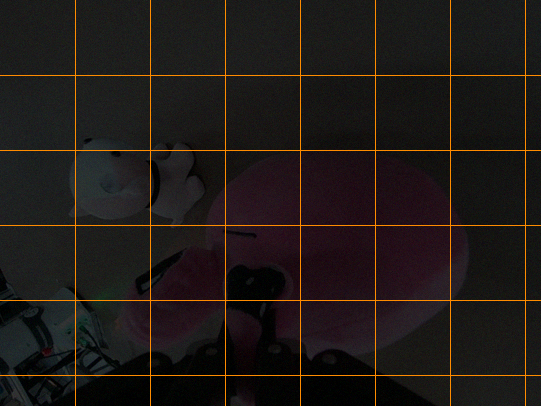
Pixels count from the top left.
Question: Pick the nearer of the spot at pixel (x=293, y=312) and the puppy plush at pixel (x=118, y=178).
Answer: The spot at pixel (x=293, y=312) is in front.

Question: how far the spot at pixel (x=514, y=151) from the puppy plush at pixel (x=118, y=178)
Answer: It's about 17.3 inches.

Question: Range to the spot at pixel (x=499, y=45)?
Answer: The depth is 10.9 inches.

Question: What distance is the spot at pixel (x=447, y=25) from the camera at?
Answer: The spot at pixel (x=447, y=25) sits about 11.5 inches away.

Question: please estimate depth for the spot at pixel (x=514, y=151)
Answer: It's about 11.8 inches away.

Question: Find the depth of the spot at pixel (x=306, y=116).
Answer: 15.7 inches or so.

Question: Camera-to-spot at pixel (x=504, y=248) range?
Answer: The camera is 13.2 inches from the spot at pixel (x=504, y=248).

